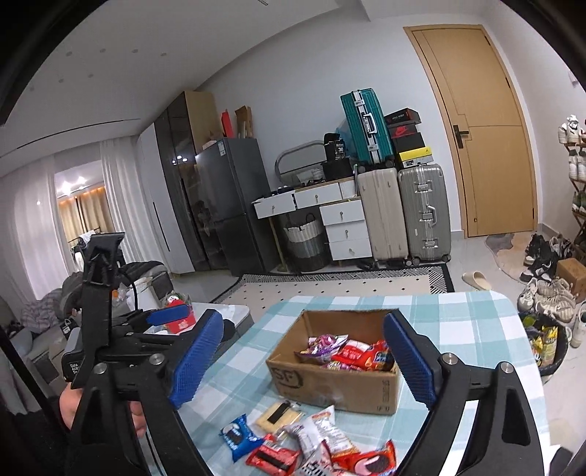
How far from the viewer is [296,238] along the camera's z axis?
7.471ft

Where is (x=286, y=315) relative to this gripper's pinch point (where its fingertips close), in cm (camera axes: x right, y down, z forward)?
(-5.7, 16.9, 59.1)

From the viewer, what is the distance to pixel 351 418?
1.035ft

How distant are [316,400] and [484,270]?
179.1 cm

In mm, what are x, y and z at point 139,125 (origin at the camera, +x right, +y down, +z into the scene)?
(-2884, -2249, 2684)

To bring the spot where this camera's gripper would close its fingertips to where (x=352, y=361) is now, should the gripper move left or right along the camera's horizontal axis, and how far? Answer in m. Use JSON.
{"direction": "right", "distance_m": 0.095}

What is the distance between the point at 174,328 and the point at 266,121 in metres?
2.494

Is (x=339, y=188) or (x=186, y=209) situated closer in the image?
(x=339, y=188)

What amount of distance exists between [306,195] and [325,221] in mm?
300

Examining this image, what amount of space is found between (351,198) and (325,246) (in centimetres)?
64.5

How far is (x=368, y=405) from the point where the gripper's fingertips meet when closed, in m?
0.298

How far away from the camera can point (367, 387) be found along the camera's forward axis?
28.6cm

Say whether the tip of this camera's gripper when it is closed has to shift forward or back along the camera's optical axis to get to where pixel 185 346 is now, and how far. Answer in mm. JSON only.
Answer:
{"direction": "back", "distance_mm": 48}

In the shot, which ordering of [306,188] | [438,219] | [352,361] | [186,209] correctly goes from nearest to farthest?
[352,361], [438,219], [306,188], [186,209]

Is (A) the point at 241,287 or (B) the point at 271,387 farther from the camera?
(A) the point at 241,287

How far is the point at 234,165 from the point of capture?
225.4 centimetres

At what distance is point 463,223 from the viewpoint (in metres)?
1.963

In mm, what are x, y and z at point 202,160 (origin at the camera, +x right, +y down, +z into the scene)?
(-1247, -1145, 2419)

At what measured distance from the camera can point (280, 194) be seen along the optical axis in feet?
7.111

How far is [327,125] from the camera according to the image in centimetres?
215.6

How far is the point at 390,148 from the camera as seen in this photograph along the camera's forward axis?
1.663 metres

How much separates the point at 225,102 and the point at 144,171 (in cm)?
191.7

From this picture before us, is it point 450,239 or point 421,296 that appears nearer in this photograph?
point 421,296

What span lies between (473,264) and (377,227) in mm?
944

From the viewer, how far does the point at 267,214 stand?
7.574 ft

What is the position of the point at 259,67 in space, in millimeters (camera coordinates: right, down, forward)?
(-568, -2412, 2126)

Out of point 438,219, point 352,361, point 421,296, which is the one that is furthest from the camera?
point 438,219
